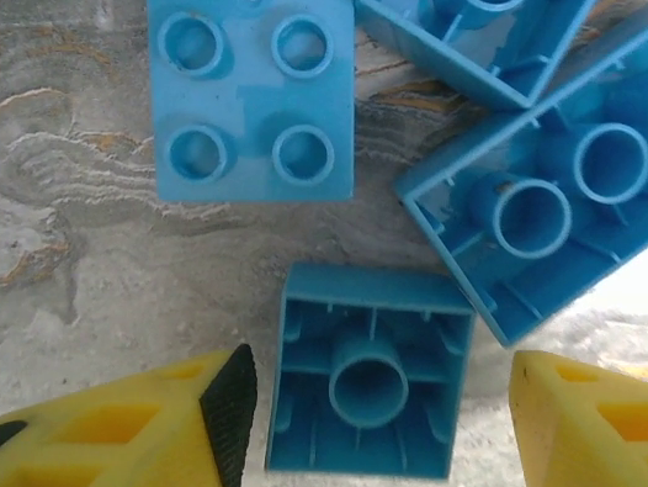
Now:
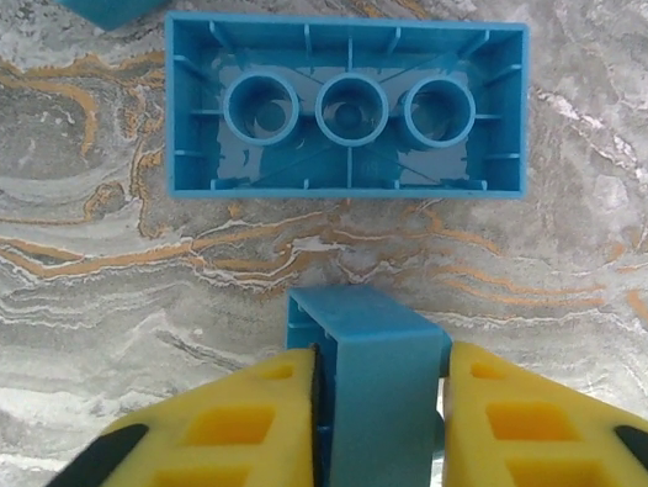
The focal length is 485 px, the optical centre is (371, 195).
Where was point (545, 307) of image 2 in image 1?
out of view
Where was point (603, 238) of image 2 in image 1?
out of view
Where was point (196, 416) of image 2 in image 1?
on the gripper
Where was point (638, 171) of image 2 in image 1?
out of view
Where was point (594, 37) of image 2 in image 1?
out of view
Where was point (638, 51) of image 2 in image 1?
out of view
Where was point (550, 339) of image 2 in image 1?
out of view
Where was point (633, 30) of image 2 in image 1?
out of view
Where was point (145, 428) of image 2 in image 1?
on the gripper
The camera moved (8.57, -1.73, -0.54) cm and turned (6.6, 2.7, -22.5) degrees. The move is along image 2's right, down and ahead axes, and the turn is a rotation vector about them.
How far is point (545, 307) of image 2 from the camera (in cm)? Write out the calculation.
Same point in image 1: out of view, so can't triangulate
Estimated depth ≈ 11.5 cm
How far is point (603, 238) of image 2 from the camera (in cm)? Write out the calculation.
Same point in image 1: out of view, so can't triangulate
Estimated depth ≈ 11.5 cm
